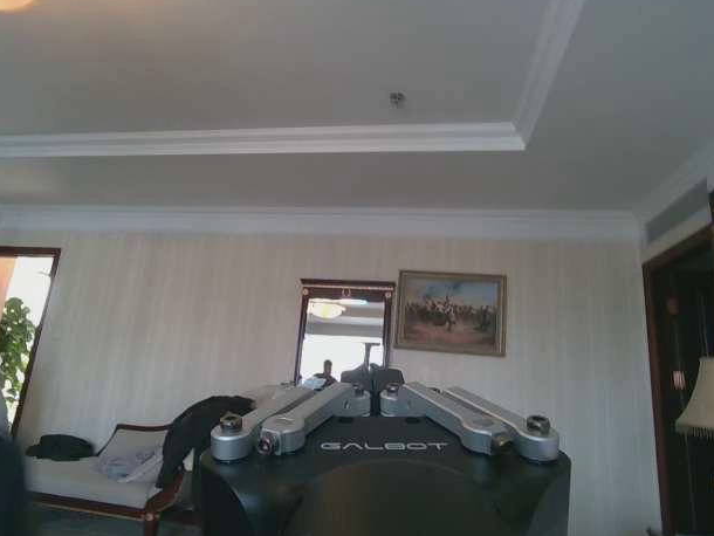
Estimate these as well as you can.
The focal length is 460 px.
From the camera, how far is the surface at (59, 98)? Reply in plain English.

Along the camera's viewing axis, the surface at (59, 98) is 2716 millimetres out.

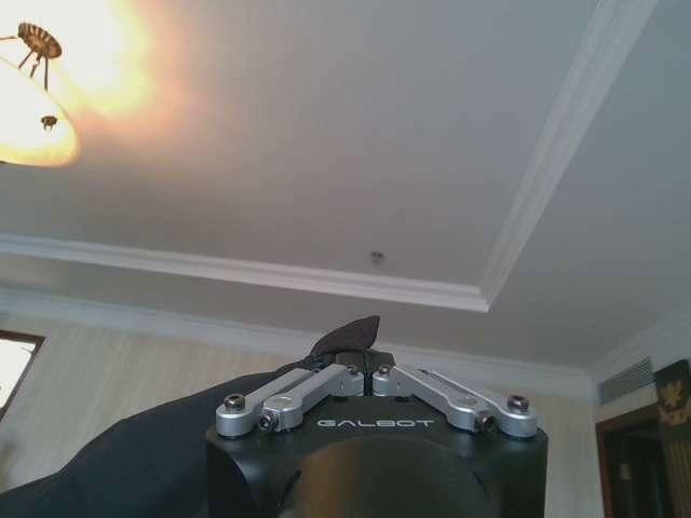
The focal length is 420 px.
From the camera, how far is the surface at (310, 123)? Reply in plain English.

Along the camera's viewing axis, the surface at (310, 123) is 1740 millimetres out.

